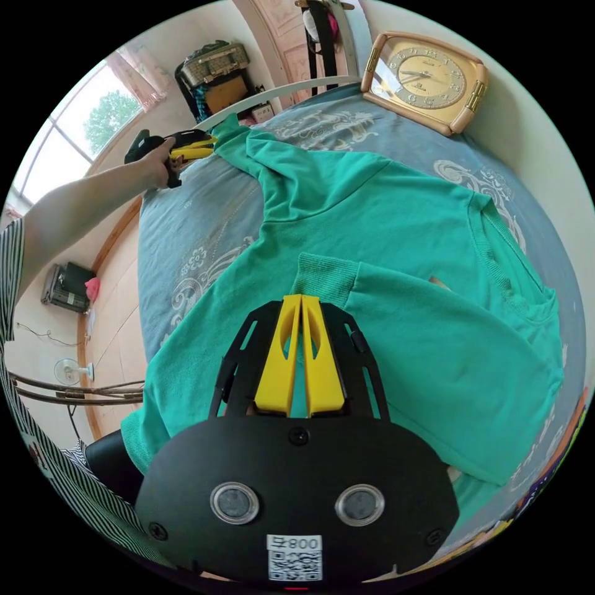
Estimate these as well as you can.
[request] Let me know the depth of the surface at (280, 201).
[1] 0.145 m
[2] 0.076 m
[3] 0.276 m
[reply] [3]
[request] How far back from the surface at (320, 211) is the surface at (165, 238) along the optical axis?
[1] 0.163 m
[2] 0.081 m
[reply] [2]
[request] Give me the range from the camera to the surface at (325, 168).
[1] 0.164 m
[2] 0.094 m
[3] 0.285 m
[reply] [3]
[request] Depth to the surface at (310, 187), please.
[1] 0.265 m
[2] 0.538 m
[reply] [1]
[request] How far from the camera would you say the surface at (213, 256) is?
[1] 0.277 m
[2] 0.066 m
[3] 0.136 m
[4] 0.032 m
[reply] [1]
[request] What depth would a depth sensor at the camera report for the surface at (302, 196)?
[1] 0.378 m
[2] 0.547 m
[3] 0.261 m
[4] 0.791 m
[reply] [3]
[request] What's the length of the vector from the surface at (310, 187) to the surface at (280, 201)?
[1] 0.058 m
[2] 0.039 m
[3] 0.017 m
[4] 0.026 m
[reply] [1]
